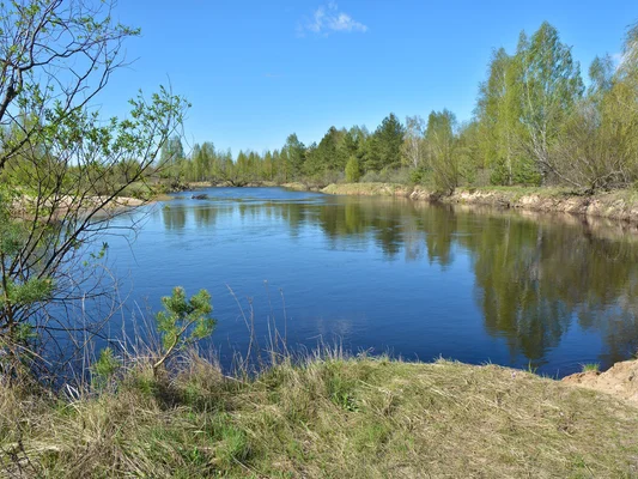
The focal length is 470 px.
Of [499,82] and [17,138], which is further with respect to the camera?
[499,82]

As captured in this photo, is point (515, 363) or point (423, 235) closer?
point (515, 363)

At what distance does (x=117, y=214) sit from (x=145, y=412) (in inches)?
98.1

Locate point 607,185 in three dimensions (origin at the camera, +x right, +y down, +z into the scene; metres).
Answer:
(17.96, -3.39, 28.43)

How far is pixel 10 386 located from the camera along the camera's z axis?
14.4 feet

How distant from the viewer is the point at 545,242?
19594 mm

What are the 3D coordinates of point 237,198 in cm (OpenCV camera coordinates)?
(-941, -479, 5421)

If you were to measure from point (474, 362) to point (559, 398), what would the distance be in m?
3.03

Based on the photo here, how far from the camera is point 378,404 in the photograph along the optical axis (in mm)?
4535

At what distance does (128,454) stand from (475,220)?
87.5ft

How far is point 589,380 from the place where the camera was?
593 cm

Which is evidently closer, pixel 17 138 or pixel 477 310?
pixel 17 138

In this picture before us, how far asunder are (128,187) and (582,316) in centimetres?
929

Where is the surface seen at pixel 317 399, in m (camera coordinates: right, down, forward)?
(-0.01, 1.59, 4.62)

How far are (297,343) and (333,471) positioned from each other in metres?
4.94

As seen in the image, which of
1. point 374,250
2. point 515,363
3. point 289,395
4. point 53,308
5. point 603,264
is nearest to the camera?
point 289,395

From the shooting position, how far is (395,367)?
5538 mm

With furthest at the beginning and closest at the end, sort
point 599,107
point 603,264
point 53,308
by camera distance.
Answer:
point 599,107 > point 603,264 > point 53,308

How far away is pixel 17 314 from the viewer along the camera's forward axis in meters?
5.70

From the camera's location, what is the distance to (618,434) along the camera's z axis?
3.92 m

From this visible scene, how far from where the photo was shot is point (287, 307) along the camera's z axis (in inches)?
415

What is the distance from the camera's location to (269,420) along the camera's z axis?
4.18 metres

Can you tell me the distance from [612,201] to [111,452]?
3038 centimetres
